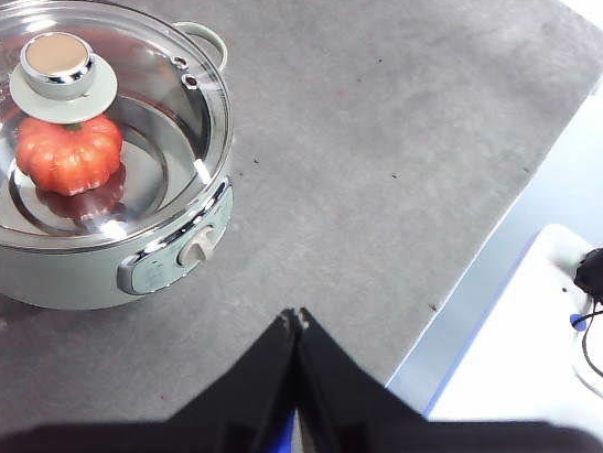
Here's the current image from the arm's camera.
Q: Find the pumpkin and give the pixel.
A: (x=68, y=152)
